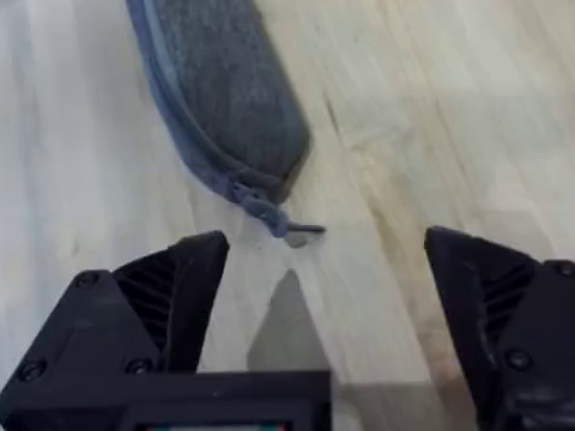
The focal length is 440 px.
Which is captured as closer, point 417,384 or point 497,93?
point 417,384

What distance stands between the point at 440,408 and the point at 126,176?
262 millimetres

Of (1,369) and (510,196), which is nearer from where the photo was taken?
(510,196)

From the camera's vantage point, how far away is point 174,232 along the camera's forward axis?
1.016 ft

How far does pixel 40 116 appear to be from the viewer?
377 millimetres

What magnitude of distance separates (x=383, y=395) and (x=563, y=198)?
0.150 m

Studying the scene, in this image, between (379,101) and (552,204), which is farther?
(379,101)

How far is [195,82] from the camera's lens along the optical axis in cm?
23.0

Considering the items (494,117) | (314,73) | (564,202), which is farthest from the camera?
(314,73)

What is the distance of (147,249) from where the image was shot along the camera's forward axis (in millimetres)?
313

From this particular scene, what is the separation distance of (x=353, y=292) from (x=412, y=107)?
124 millimetres

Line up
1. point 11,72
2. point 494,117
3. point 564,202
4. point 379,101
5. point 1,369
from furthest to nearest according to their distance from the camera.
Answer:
point 11,72, point 1,369, point 379,101, point 494,117, point 564,202

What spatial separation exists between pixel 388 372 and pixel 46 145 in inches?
12.37

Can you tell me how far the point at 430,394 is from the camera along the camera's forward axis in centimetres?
23.3

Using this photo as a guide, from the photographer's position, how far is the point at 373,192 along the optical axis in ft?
0.887

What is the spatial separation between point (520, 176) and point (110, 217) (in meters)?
0.278

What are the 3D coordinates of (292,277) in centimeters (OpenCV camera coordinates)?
(0.4, 3.8, 27.4)

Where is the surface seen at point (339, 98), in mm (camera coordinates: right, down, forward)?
(35, -79, 293)

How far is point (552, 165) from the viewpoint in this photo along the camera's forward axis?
0.240 meters

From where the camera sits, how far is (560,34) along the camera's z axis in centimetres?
25.7

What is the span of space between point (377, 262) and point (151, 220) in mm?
163

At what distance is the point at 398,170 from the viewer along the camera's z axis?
26.8 centimetres

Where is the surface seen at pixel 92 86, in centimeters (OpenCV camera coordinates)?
(-15.7, -10.5, 36.7)
